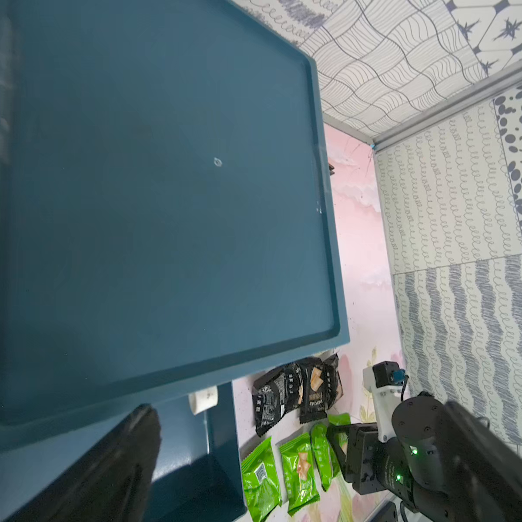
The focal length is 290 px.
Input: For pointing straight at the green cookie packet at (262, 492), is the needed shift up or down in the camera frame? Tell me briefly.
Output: Down, in its own frame.
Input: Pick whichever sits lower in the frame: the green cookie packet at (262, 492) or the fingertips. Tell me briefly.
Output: In the frame, the green cookie packet at (262, 492) appears lower than the fingertips.
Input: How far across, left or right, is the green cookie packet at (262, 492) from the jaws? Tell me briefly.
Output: Probably 0.045 m left.
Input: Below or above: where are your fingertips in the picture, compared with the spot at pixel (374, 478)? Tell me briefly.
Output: The fingertips appear above the spot at pixel (374, 478) in the picture.
